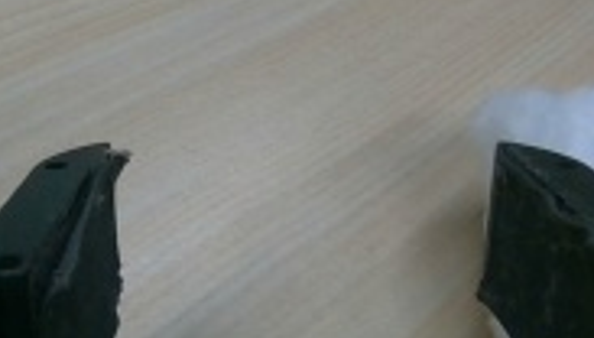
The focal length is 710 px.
Ranking the surface at column 222, row 307 and the surface at column 144, row 102 by depth, the farther comes out as the surface at column 144, row 102.
Ranking the surface at column 371, row 310 and the surface at column 186, row 1 by depth, the farther comes out as the surface at column 186, row 1.
Ranking the surface at column 543, row 167 and the surface at column 219, row 284 by depth, the farther comes out as the surface at column 219, row 284.
